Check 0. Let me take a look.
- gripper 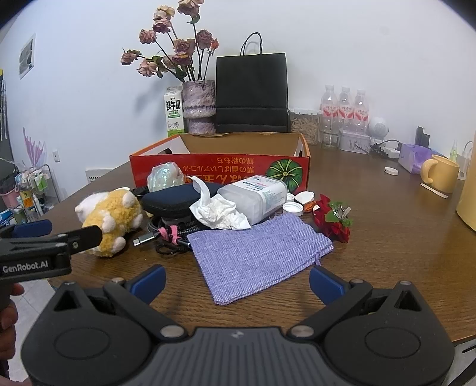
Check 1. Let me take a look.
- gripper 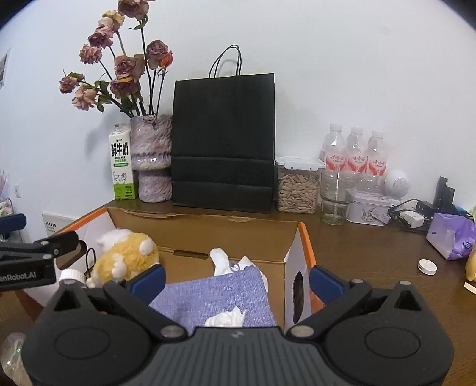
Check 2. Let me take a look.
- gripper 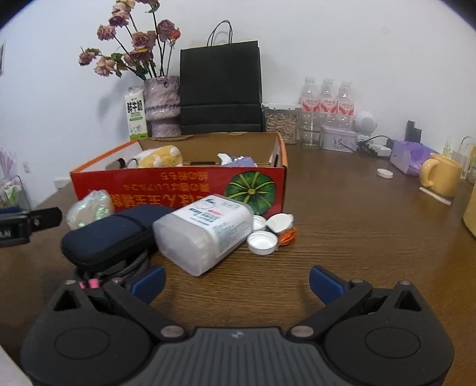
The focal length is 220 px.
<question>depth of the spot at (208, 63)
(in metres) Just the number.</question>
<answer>0.555</answer>
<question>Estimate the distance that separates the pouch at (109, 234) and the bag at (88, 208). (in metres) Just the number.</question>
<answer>0.081</answer>
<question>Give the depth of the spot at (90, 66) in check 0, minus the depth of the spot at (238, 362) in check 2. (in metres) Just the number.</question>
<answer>0.790</answer>
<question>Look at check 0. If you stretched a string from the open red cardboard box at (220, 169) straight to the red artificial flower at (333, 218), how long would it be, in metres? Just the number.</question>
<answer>0.202</answer>
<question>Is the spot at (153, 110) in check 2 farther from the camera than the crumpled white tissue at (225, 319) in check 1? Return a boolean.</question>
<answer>true</answer>
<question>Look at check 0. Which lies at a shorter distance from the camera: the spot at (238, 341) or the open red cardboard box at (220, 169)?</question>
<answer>spot at (238, 341)</answer>
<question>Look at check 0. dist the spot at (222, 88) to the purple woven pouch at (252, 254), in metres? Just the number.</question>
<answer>0.683</answer>
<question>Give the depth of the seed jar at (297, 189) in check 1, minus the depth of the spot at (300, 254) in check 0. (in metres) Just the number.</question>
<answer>0.271</answer>
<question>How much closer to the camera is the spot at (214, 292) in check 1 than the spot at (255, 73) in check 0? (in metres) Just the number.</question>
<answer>0.405</answer>
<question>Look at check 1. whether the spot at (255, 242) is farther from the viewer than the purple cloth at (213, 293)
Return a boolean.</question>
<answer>true</answer>
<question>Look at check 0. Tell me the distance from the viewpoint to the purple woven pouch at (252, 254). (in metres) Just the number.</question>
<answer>0.231</answer>
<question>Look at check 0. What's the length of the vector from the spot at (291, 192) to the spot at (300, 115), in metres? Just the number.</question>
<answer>0.455</answer>
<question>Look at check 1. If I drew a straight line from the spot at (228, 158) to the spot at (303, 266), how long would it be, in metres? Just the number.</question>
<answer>0.348</answer>
